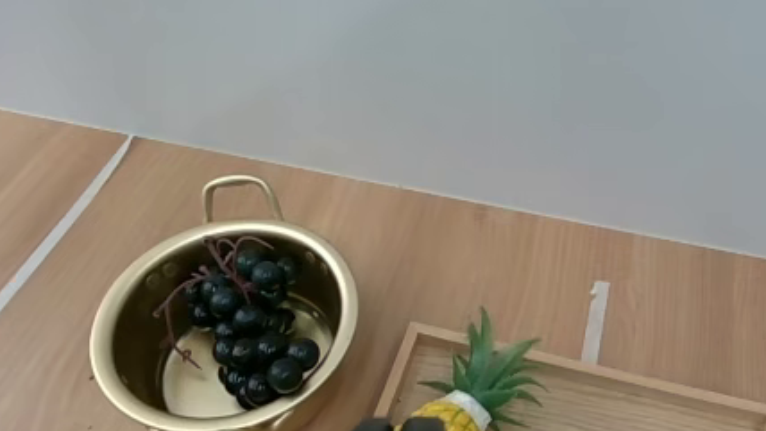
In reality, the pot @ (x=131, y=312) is 16 centimeters wide.
